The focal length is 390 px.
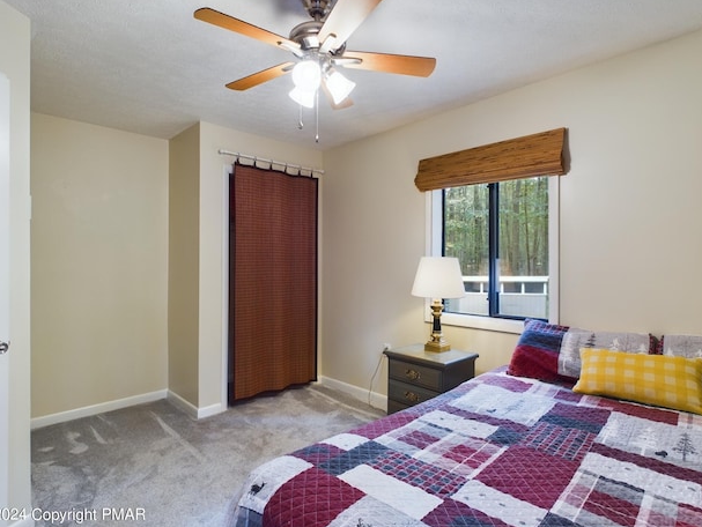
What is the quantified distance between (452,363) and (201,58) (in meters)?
2.36

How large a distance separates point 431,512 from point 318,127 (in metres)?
2.98

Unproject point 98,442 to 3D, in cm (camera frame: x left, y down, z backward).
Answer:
(180, 128, -278)

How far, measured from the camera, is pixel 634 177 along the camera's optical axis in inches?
83.8

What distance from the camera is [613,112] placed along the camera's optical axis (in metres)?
2.21

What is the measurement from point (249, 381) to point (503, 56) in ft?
10.2

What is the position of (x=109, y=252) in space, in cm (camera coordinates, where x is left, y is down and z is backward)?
(211, -10, -340)

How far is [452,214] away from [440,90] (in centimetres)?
97

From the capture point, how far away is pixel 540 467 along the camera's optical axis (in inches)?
48.1

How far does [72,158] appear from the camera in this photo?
3.19 metres

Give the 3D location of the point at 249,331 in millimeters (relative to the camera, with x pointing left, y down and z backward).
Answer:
(911, 605, -3484)

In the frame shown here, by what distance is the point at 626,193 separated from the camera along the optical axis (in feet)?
7.07

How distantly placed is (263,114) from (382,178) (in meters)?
1.14

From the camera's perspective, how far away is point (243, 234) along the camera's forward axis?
3417mm

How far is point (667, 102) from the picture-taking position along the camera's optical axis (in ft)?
6.66

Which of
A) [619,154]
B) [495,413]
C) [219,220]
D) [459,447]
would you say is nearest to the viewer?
[459,447]

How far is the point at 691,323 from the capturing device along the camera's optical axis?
1.96 metres

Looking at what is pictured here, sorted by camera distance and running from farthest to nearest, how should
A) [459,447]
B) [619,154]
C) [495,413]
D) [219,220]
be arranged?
[219,220] > [619,154] > [495,413] > [459,447]

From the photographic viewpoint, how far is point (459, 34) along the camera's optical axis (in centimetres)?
195

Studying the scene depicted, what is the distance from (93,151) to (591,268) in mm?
3858

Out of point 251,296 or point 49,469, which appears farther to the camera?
point 251,296

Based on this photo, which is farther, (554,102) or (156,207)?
(156,207)
